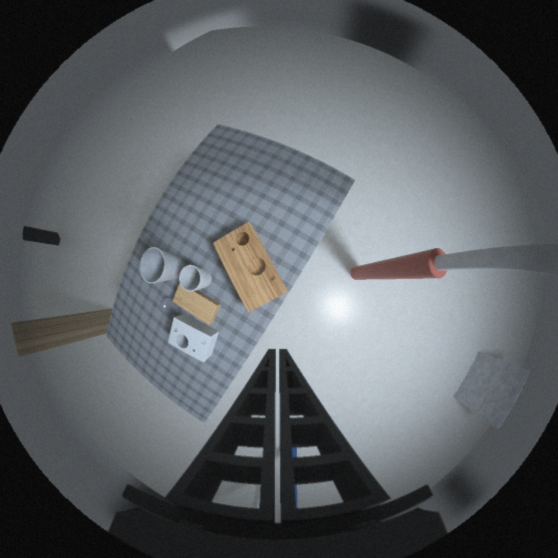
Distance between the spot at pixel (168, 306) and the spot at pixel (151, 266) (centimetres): 13 cm
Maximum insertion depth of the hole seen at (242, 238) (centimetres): 3 cm
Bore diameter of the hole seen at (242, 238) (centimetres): 3 cm
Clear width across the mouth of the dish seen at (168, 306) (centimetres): 5 cm
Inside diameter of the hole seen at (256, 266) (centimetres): 4 cm
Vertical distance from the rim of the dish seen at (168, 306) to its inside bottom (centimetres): 1 cm
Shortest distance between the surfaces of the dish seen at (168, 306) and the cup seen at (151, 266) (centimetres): 5 cm
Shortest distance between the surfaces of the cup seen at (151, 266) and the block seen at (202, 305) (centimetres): 2 cm
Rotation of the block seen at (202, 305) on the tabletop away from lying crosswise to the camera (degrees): 27°
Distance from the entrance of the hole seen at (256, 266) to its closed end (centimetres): 2 cm
